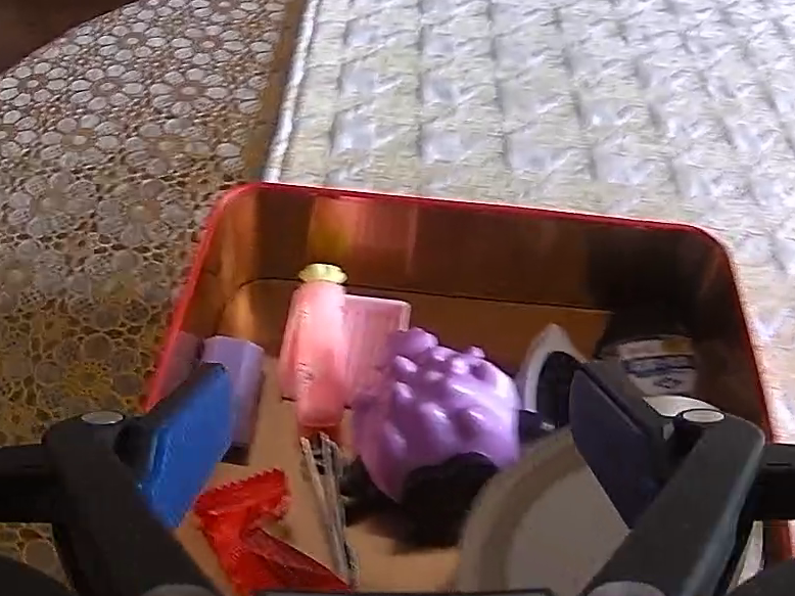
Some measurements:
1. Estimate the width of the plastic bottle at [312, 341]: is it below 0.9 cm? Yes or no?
No.
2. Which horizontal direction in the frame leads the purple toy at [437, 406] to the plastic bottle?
Left.
